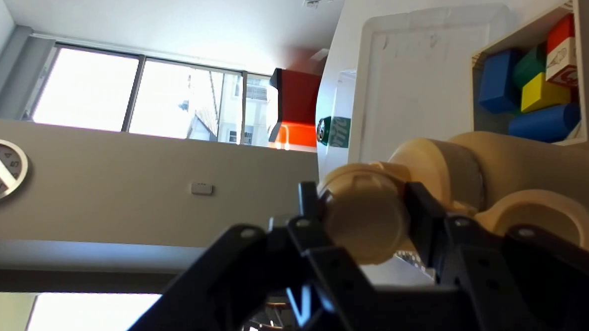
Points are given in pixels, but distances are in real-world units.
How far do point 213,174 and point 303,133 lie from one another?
6.046ft

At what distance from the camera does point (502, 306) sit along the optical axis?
0.080m

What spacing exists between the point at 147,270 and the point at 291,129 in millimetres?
2216

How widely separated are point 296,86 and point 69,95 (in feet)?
8.791

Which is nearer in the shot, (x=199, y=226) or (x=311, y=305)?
(x=311, y=305)

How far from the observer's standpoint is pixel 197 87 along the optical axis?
5.007 m

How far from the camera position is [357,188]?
0.543 ft

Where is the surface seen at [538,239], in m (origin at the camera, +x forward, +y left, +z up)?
(0.114, -0.076, -0.023)

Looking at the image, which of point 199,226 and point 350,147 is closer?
point 350,147

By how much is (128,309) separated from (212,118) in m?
2.529

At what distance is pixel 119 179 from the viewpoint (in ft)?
8.170

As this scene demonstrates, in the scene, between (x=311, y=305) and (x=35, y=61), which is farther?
(x=35, y=61)

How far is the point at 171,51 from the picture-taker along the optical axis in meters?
4.649

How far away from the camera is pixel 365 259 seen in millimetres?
169

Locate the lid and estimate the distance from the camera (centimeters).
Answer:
(364,213), 16.5 centimeters

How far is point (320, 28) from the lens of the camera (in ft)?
14.663

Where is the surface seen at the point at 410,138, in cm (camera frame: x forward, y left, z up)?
(54.2, -17.2, 4.0)

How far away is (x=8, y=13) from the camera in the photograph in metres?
3.909
